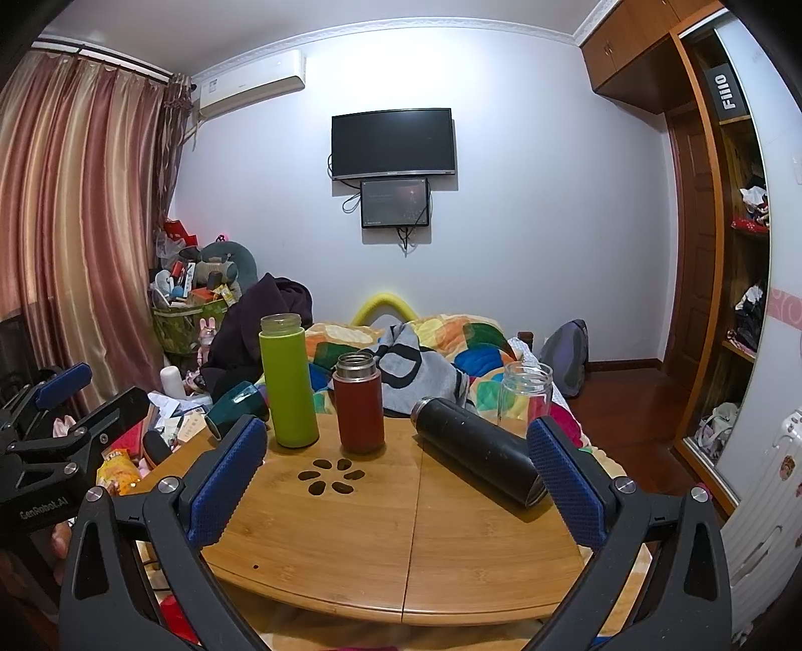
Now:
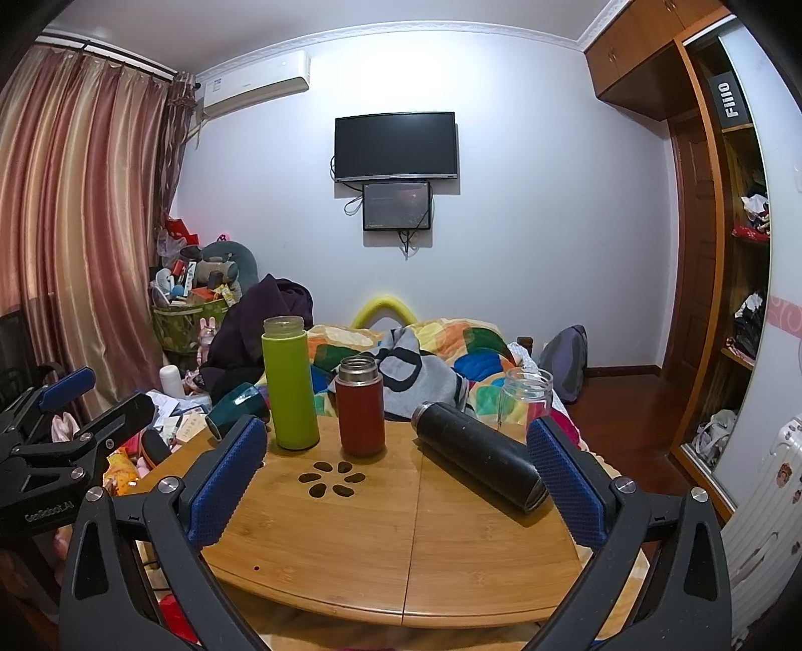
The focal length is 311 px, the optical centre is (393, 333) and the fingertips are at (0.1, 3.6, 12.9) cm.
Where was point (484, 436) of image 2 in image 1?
[485, 431]
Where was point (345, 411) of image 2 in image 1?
[343, 408]
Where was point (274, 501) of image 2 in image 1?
[274, 499]
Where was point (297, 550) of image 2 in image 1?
[297, 548]
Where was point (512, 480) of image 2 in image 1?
[512, 476]
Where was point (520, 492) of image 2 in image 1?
[520, 488]
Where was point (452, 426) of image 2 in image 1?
[452, 422]
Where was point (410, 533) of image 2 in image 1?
[411, 529]
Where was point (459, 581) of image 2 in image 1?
[460, 578]
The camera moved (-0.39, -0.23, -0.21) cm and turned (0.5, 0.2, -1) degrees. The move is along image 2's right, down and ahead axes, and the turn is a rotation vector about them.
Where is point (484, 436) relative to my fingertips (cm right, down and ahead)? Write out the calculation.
In image 1: (485, 431)
Lens distortion: small
Corrected for the turn = (485, 431) rotated by (-0.5, -0.2, 1) degrees = (482, 435)
Disparity in x = 482 - 484 = -2 px, too small to triangulate
Depth by eye: about 32.7 cm
Right of the camera: about 10.3 cm
Down from the camera: about 11.7 cm
Offset = (right, down, depth) - fingertips = (10.3, 11.7, 32.7) - (0.1, 3.6, 12.9) = (10.2, 8.1, 19.8) cm
If I closed now, would that point be between the fingertips? no
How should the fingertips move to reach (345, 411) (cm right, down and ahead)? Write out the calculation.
In image 1: (343, 408)
Lens distortion: small
Corrected for the turn = (343, 408) rotated by (-0.5, -0.2, 1) degrees = (340, 410)
Disparity in x = 340 - 345 = -5 px, too small to triangulate
Depth by eye: about 37.9 cm
Right of the camera: about -6.2 cm
Down from the camera: about 9.9 cm
Offset = (right, down, depth) - fingertips = (-6.2, 9.9, 37.9) - (0.1, 3.6, 12.9) = (-6.3, 6.3, 25.0) cm
If I closed now, would that point be between the fingertips? no
